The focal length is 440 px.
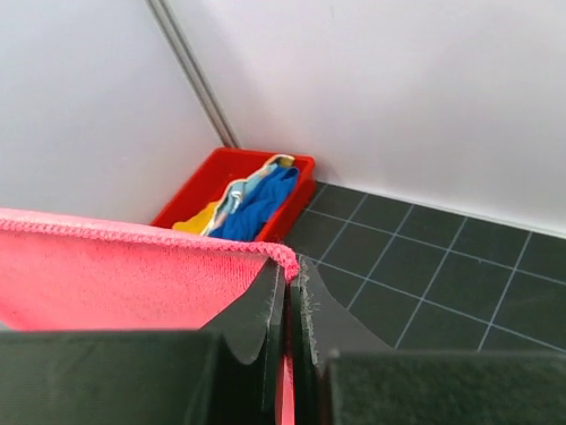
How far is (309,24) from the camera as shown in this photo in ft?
2.355

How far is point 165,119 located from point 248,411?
972 mm

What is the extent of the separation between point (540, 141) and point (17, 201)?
0.851 metres

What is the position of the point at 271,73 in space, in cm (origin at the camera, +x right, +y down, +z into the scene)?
(-2.2, -26.9, 85.4)

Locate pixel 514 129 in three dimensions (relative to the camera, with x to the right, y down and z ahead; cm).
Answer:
(34.0, -12.1, 63.6)

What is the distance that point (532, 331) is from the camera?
2.035 feet

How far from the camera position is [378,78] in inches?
28.10

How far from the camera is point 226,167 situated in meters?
1.096

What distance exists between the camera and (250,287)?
0.109 metres

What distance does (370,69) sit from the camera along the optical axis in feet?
2.329

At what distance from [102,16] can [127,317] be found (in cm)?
76.8

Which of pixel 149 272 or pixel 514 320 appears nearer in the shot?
pixel 149 272

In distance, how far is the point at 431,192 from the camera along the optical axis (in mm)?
834

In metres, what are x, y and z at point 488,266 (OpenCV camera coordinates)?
(0.337, 0.089, 0.714)

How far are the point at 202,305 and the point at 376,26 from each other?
1.924ft

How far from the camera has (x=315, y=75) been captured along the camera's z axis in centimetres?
79.3

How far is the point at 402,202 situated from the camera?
2.878 feet

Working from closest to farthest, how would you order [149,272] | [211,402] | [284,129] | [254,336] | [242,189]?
[211,402]
[254,336]
[149,272]
[242,189]
[284,129]

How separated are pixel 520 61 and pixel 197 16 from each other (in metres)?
0.589

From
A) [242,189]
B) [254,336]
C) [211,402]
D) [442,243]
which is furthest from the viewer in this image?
[242,189]

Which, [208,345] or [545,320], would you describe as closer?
[208,345]

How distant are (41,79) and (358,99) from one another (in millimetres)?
544
